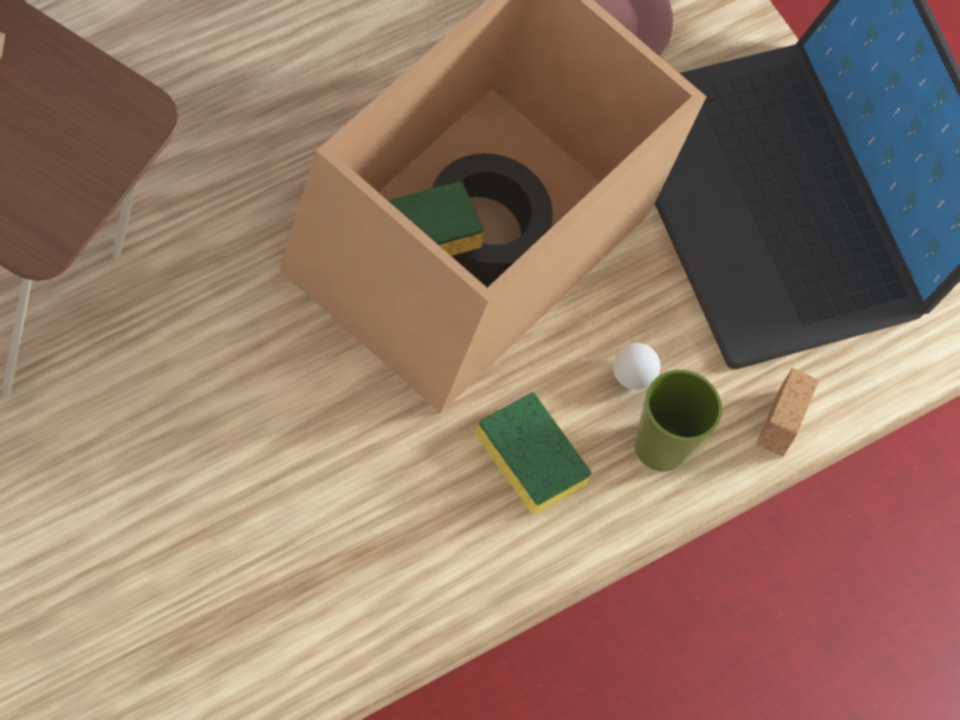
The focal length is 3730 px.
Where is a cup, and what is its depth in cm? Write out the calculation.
Pixel: (676, 418)
Opposite edges: (637, 453), (707, 380)
Apparent span = sqrt((707 - 637)^2 + (453 - 380)^2) = 101 px
Real span ≈ 9.5 cm
Depth = focal length * real span / apparent span = 3730 * 9.5 / 101 = 350.8 cm
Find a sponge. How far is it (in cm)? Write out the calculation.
Pixel: (533, 452)
Opposite edges: (502, 409), (564, 496)
Apparent span = sqrt((564 - 502)^2 + (496 - 409)^2) = 107 px
Real span ≈ 9.8 cm
Depth = focal length * real span / apparent span = 3730 * 9.8 / 107 = 341.6 cm
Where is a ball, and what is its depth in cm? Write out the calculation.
Pixel: (636, 366)
Opposite edges: (613, 366), (659, 366)
Apparent span = 659 - 613 = 46 px
Real span ≈ 4.2 cm
Depth = focal length * real span / apparent span = 3730 * 4.2 / 46 = 340.6 cm
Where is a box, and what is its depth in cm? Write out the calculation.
Pixel: (787, 412)
Opposite edges: (771, 450), (804, 373)
Apparent span = sqrt((804 - 771)^2 + (450 - 373)^2) = 84 px
Real span ≈ 7.7 cm
Depth = focal length * real span / apparent span = 3730 * 7.7 / 84 = 341.9 cm
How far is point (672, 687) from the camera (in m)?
3.995
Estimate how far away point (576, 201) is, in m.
3.493
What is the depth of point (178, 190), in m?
3.419
